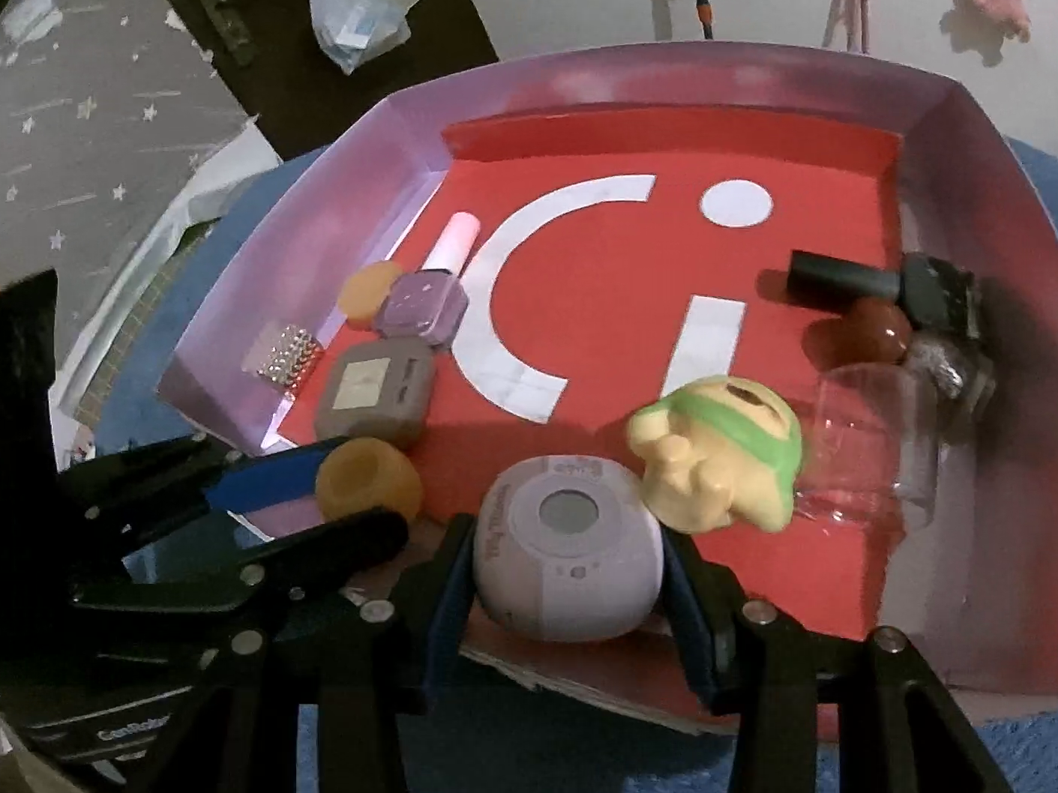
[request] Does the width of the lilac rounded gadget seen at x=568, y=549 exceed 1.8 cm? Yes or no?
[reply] yes
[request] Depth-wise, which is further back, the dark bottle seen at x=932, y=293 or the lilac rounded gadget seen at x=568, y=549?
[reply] The dark bottle is the farther one.
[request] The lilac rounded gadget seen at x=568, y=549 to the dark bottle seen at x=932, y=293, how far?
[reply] Straight line: 14.1 cm.
